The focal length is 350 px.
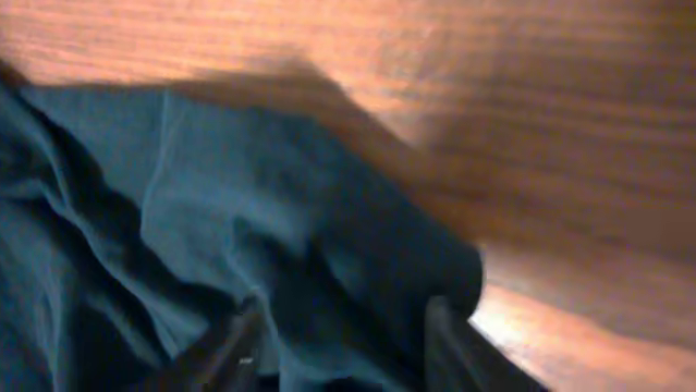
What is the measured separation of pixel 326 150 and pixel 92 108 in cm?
12.4

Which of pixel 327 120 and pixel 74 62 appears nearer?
pixel 327 120

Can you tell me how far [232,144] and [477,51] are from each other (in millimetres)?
94

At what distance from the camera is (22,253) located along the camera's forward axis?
0.593ft

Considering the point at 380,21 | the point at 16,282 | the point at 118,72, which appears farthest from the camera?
the point at 16,282

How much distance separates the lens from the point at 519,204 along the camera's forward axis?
114mm

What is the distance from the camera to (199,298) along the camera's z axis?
14.4 cm

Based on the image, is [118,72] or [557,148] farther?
[118,72]

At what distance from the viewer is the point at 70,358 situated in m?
0.155

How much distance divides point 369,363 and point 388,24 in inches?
4.50

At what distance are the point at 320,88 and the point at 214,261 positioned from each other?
81 mm

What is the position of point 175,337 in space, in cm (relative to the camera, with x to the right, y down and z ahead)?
(-7.1, 5.9, 14.5)

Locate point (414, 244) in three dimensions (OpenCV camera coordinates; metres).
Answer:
(0.023, 0.017, 0.122)

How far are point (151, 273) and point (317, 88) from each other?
0.105 metres

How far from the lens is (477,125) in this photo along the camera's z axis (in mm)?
116

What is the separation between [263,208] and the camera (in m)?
0.130

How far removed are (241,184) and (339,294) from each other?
5.5 centimetres

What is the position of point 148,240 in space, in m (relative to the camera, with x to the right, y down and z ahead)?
(-0.087, 0.019, 0.153)

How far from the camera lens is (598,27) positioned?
4.05 inches

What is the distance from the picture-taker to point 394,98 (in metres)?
0.124

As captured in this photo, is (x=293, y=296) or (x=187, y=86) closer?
(x=293, y=296)

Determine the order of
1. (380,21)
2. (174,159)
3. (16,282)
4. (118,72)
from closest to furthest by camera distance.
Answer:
(380,21) → (174,159) → (118,72) → (16,282)

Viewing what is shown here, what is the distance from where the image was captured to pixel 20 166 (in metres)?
0.182
